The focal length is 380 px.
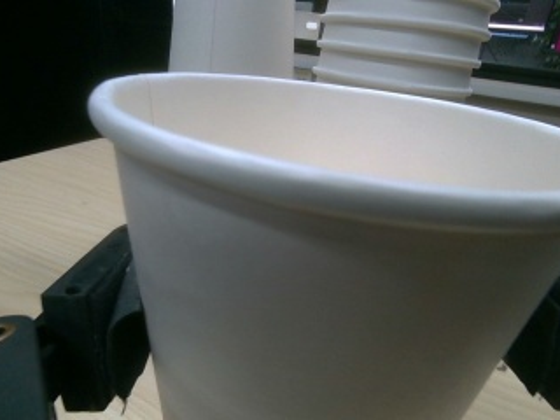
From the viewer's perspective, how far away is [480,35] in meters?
0.179

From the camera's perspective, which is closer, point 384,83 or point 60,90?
point 384,83

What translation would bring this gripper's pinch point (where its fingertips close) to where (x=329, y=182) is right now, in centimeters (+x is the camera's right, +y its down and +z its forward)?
(-0.4, -0.9, -7.8)

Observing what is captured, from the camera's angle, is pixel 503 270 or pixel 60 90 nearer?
pixel 503 270

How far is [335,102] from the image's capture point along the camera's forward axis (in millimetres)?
94

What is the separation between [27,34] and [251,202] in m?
1.497

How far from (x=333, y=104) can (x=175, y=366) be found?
6.8cm

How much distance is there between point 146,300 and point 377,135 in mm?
66

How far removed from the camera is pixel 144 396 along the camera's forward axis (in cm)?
21.7

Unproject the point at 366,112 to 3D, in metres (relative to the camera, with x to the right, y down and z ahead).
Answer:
(0.021, -0.024, 0.093)

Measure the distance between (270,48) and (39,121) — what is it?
1.358 m

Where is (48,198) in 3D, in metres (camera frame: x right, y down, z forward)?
(-0.267, -0.013, 0.434)

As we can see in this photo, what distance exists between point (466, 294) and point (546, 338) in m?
0.040

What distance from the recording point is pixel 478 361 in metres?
0.053

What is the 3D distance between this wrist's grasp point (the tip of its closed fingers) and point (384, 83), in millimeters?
103

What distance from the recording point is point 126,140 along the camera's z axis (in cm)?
4.2

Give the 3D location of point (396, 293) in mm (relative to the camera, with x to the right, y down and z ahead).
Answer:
(13, 9, 41)

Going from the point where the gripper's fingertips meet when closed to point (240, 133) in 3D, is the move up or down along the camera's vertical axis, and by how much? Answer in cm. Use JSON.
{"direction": "up", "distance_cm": 2.5}

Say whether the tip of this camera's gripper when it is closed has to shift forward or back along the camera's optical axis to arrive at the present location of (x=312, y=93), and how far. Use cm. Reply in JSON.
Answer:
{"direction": "back", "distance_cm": 1.9}

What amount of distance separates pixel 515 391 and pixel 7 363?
283 millimetres

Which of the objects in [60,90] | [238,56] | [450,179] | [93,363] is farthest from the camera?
[60,90]

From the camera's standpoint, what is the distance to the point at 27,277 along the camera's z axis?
0.304 meters

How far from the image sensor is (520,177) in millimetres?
75

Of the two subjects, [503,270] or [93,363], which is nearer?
[503,270]

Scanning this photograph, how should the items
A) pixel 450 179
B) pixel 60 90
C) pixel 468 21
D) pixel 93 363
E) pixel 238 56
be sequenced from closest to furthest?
1. pixel 93 363
2. pixel 450 179
3. pixel 468 21
4. pixel 238 56
5. pixel 60 90

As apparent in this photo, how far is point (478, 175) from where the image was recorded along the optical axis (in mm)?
84

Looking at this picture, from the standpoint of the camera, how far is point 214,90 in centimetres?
8.7
